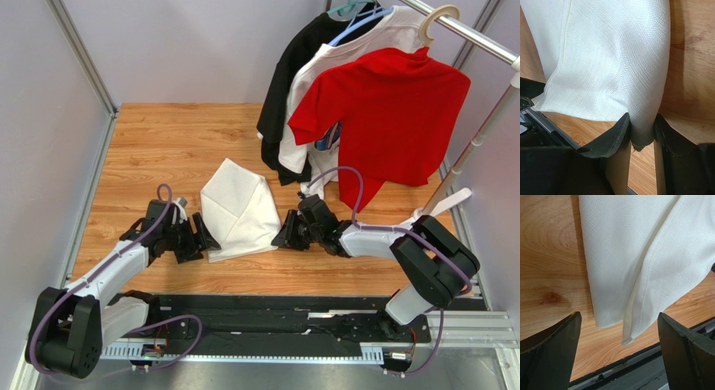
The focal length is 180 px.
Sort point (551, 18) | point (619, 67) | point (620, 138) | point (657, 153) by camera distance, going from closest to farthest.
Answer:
point (620, 138), point (657, 153), point (619, 67), point (551, 18)

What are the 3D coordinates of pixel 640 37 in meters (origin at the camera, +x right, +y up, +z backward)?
(0.017, 0.043, -0.123)

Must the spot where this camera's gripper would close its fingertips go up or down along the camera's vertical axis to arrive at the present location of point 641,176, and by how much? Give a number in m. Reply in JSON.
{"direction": "down", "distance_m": 0.079}

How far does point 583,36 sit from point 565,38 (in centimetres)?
3.4

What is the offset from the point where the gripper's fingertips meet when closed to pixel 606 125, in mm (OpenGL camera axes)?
(-34, -19, -78)

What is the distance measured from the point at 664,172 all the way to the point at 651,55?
0.246 feet

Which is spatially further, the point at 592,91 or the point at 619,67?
the point at 592,91

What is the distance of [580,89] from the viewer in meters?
0.203

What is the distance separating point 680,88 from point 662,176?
66mm

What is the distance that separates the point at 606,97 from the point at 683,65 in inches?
3.26

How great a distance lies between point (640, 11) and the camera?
122mm

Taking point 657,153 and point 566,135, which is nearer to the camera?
point 657,153

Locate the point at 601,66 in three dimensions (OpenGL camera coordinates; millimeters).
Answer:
(-14, 30, -169)

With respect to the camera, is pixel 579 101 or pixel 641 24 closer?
pixel 641 24

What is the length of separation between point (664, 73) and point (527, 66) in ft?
1.097

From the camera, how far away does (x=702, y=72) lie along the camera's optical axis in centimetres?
10.8

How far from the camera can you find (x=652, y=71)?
119 mm

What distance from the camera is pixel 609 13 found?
0.145m

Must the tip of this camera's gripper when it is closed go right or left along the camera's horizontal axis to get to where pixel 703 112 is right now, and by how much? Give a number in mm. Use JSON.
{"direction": "right", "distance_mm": 40}

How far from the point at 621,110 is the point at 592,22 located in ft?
0.282

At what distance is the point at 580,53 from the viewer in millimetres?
189

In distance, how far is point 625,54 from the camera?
0.441 feet

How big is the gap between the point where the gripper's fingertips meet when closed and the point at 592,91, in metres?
0.066

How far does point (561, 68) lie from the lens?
0.224m

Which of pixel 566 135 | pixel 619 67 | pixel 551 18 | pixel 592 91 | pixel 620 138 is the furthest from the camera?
pixel 566 135

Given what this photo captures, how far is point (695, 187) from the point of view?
4.1 cm

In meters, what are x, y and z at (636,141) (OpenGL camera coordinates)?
(0.015, -0.034, -0.134)
